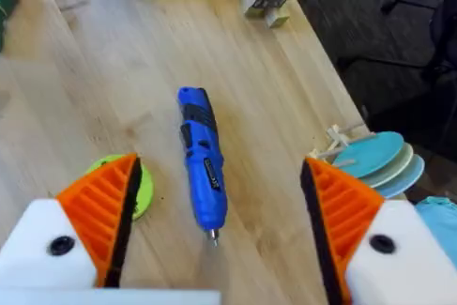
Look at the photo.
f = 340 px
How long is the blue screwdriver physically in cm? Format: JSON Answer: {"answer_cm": 20.6}
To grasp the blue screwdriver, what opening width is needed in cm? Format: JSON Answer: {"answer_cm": 5.4}
